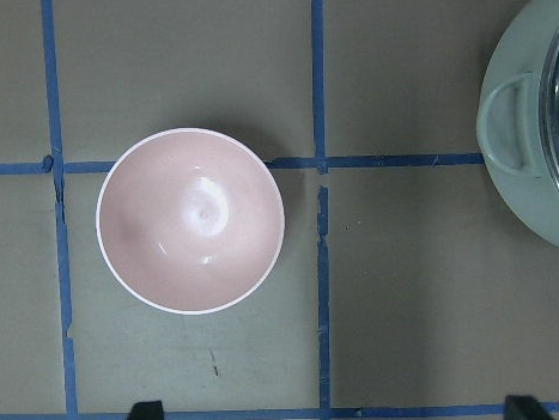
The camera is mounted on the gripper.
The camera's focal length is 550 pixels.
Estimate the distance from the camera to the spot at pixel x=10, y=273. Measure in millimetres. A rough figure will do. Don't use digits.
Five hundred seventeen millimetres
Please tell me whether the spot at pixel x=157, y=415 or the spot at pixel x=56, y=32 is farther from the camera.
The spot at pixel x=56, y=32
Verify: the spot at pixel x=548, y=162 has smaller depth from the camera than the spot at pixel x=109, y=36. True or false?
True
How far away does the spot at pixel x=326, y=245 sit from the point where this was shot (millimetres)? A rough figure will do. Don't use digits.
Five hundred twelve millimetres
Kindly provide the distance between the spot at pixel x=109, y=36 and the spot at pixel x=157, y=415. Measure in millimetres. A rough figure will do. Don't use digits.
Four hundred twenty-eight millimetres
How far back from the lens is the spot at pixel x=275, y=44 (millimetres)? A rough figure will do. Don't use digits.
Four hundred ninety-five millimetres
